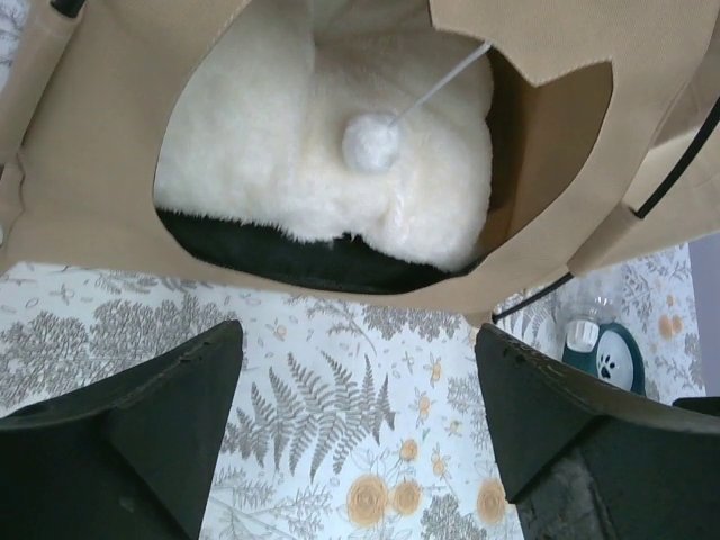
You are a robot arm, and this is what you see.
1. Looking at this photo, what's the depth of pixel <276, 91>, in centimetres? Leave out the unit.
25.6
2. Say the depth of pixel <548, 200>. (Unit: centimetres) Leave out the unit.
29.6
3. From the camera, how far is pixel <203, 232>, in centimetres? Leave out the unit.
29.4
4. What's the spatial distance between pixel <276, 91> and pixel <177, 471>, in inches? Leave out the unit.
8.6
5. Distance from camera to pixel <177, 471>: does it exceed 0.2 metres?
no
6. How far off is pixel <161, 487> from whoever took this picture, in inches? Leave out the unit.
3.6
